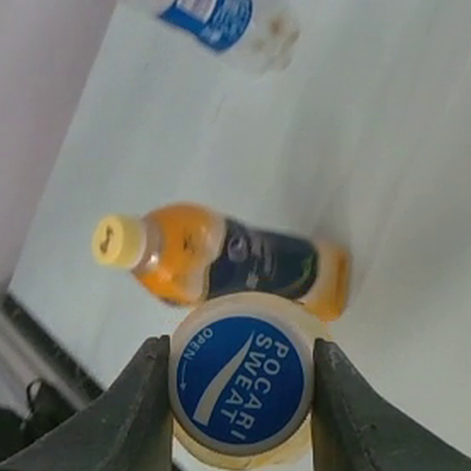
Which direction, left or right, is a sideways-moving arm going if it passes over the yellow cap near column 118, row 242 before the tall yellow juice bottle near column 189, row 254?
[1] right [2] left
1
Facing the same way as the lens, would the yellow cap near column 118, row 242 be off to your right or left?
[1] left [2] right
1
